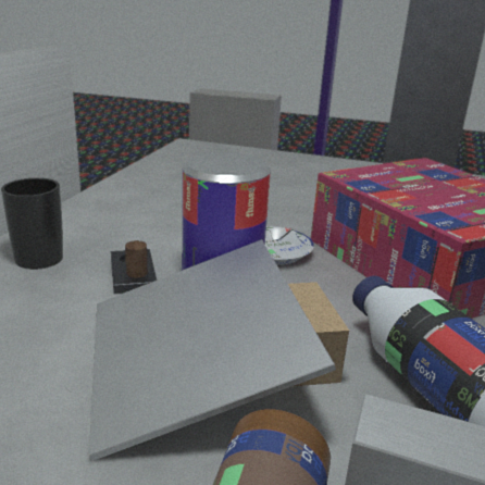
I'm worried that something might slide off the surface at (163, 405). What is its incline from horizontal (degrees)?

21°

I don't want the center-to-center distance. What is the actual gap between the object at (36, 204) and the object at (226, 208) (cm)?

11.8 cm

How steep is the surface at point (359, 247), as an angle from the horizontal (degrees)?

90°

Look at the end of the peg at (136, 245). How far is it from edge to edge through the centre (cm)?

1.9 cm

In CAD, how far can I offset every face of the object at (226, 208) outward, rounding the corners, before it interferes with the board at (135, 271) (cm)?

2.4 cm

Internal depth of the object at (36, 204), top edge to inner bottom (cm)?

7.2 cm

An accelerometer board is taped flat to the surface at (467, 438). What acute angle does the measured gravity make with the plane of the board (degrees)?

90°

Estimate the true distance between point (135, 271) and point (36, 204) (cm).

10.7 cm

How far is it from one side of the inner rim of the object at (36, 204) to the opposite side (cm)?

4.7 cm

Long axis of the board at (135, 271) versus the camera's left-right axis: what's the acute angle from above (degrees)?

76°

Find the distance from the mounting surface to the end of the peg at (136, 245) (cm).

2.8 cm

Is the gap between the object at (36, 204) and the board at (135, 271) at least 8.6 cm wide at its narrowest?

no

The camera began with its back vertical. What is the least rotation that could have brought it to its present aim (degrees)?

25°

